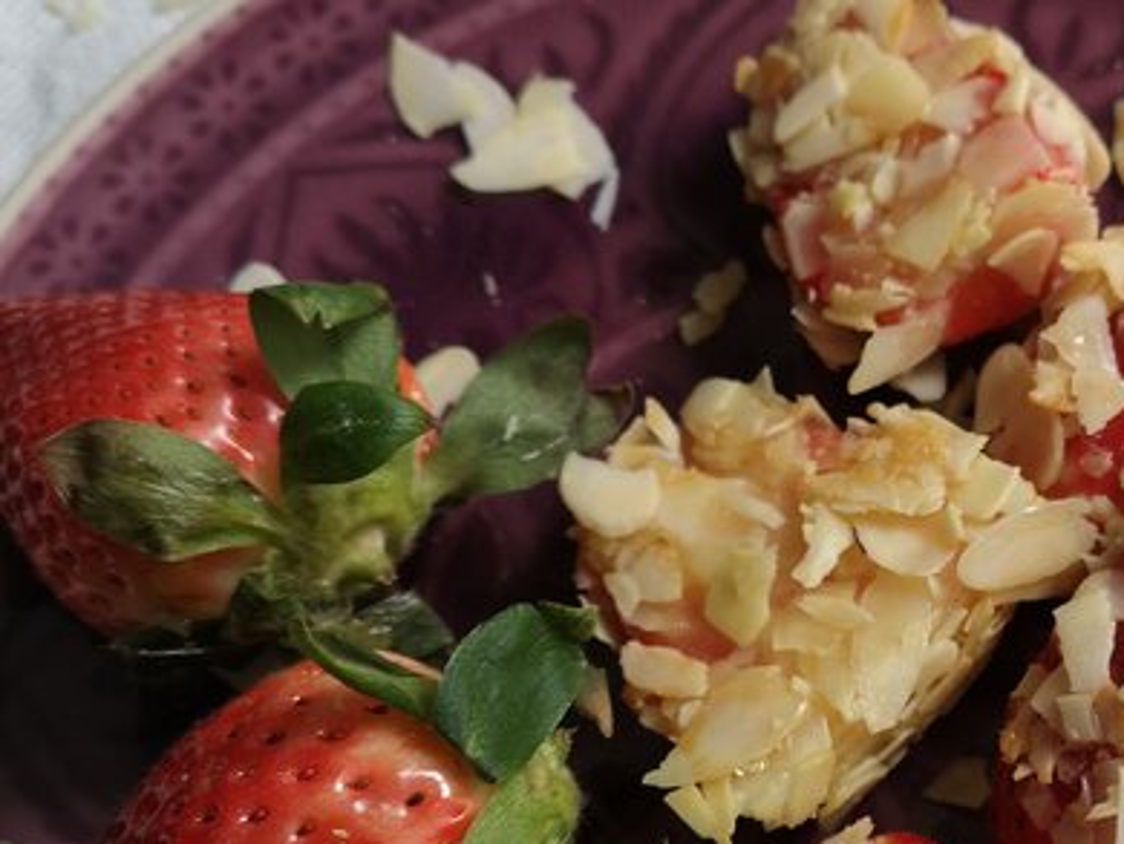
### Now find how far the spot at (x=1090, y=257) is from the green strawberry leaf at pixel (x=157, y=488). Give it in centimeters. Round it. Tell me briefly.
~8 cm

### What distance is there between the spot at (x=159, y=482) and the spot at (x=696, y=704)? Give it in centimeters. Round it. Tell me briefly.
Estimated: 5 cm.

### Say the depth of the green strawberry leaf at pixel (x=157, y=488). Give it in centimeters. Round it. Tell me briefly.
Somewhere near 31 cm.

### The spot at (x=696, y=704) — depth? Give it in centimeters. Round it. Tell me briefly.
Somewhere near 32 cm.

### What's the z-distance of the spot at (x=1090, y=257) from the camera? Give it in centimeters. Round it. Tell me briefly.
The camera is 33 cm from the spot at (x=1090, y=257).

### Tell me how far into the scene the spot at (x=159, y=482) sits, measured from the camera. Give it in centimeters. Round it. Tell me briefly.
31 cm.

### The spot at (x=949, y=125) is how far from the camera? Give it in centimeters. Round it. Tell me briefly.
It's roughly 34 cm from the lens.

